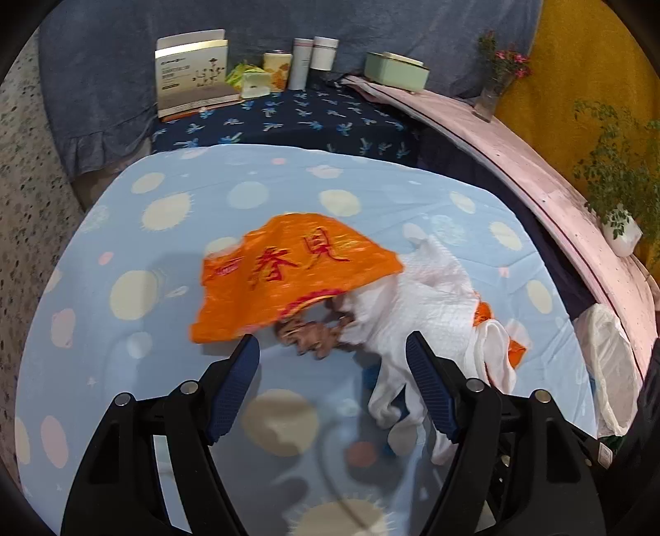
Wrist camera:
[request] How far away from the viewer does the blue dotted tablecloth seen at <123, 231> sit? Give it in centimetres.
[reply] Roughly 20.8 centimetres
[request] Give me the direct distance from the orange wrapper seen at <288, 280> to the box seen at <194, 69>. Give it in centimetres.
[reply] Roughly 72.8 centimetres
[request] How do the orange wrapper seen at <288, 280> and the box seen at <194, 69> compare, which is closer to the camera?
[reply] The orange wrapper
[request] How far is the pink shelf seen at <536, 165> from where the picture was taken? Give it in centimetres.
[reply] Roughly 57.3 centimetres
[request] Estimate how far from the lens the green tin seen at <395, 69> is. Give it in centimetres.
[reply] Roughly 60.5 centimetres
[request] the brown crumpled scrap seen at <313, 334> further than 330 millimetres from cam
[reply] No
